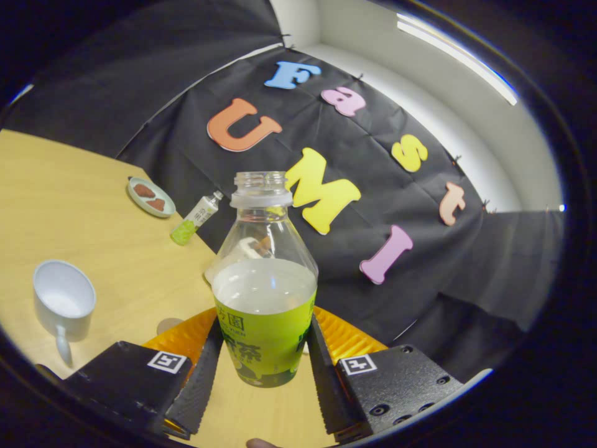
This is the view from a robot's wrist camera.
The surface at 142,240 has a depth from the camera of 40.0 cm.
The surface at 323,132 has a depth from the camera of 84.0 cm.
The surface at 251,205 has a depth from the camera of 9.4 cm.
